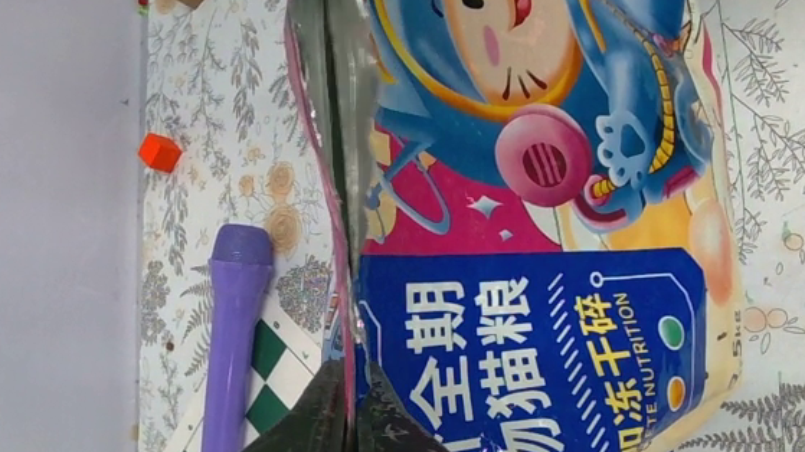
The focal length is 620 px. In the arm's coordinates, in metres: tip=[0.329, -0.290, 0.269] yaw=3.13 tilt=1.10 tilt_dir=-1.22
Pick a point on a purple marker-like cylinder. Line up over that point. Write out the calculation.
Purple marker-like cylinder: pixel (242, 259)
Spot straight below the gripper: (418, 375)
Gap right in the picture ≈ -0.255 m
Gap up in the picture ≈ 0.084 m
Picture right, in the arm's axes = (cos(yaw), sin(yaw)) = (cos(3.13), sin(3.13)) = (-1.000, 0.012)
Picture up, in the arm's axes = (-sin(yaw), cos(yaw)) = (-0.012, -1.000)
Move = gap right × picture right + gap up × picture up = -0.255 × (-1.000, 0.012) + 0.084 × (-0.012, -1.000) = (0.254, -0.087) m
Target = tip + move = (0.329, -0.290) + (0.254, -0.087) = (0.583, -0.377) m
Length of the move = √(0.254² + (-0.087)²) = 0.268 m
Lined up before the move (within 0.02 m)? 0.268 ≥ 0.02, so no
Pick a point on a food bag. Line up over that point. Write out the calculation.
Food bag: pixel (504, 82)
Spot straight below the gripper: (418, 375)
Gap right in the picture ≈ 0.020 m
Gap up in the picture ≈ 0.089 m
Picture right, in the arm's axes = (cos(yaw), sin(yaw)) = (cos(3.13), sin(3.13)) = (-1.000, 0.012)
Picture up, in the arm's axes = (-sin(yaw), cos(yaw)) = (-0.012, -1.000)
Move = gap right × picture right + gap up × picture up = 0.020 × (-1.000, 0.012) + 0.089 × (-0.012, -1.000) = (-0.021, -0.089) m
Target = tip + move = (0.329, -0.290) + (-0.021, -0.089) = (0.308, -0.379) m
Length of the move = √((-0.021)² + (-0.089)²) = 0.091 m
Lined up before the move (within 0.02 m)? 0.091 ≥ 0.02, so no
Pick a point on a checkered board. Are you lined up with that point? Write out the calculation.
Checkered board: pixel (284, 349)
Spot straight below the gripper: (418, 375)
Gap right in the picture ≈ -0.246 m
Gap up in the picture ≈ 0.017 m
Picture right, in the arm's axes = (cos(yaw), sin(yaw)) = (cos(3.13), sin(3.13)) = (-1.000, 0.012)
Picture up, in the arm's axes = (-sin(yaw), cos(yaw)) = (-0.012, -1.000)
Move = gap right × picture right + gap up × picture up = -0.246 × (-1.000, 0.012) + 0.017 × (-0.012, -1.000) = (0.246, -0.020) m
Target = tip + move = (0.329, -0.290) + (0.246, -0.020) = (0.575, -0.310) m
Length of the move = √(0.246² + (-0.020)²) = 0.247 m
Lined up (within 0.02 m)? 0.247 ≥ 0.02, so no
